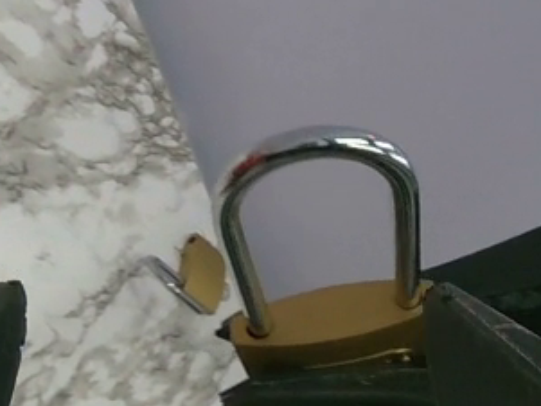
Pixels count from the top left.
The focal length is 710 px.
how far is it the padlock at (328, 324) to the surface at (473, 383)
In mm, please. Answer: About 81 mm.
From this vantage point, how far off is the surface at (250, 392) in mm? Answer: About 196 mm.
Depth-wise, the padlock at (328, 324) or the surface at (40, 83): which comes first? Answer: The padlock at (328, 324).
